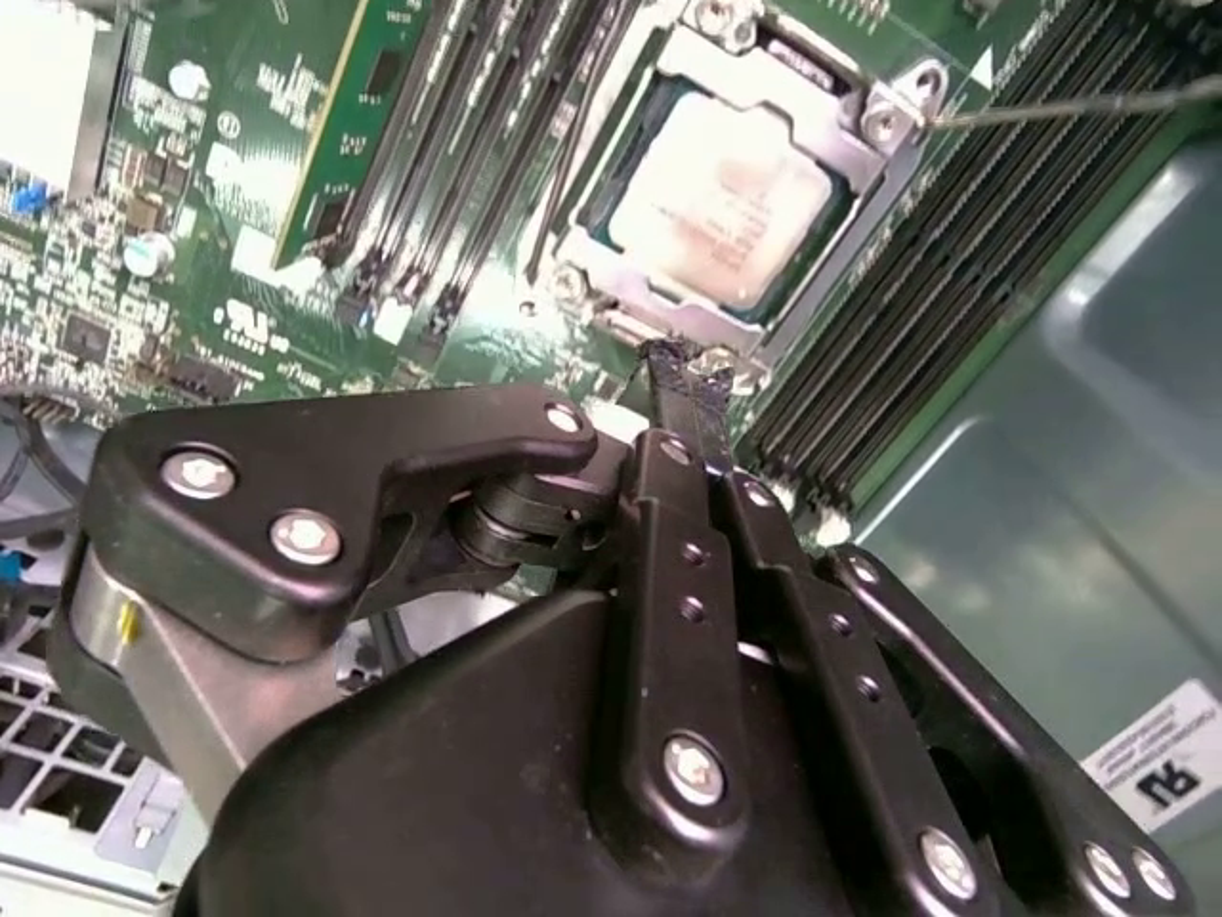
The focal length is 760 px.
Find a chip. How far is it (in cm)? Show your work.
Position in the image: (718, 205)
Endpoints: (668, 290), (776, 114)
Size in pixels = sqrt((776 - 668)**2 + (290 - 114)**2) = 206 px
Real size ~ 4.7 cm
Depth = focal length * real size / size in pixels = 760 * 4.7 / 206 = 17.3 cm
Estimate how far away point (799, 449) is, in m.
0.220
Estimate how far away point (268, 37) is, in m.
0.168
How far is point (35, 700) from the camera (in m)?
0.216
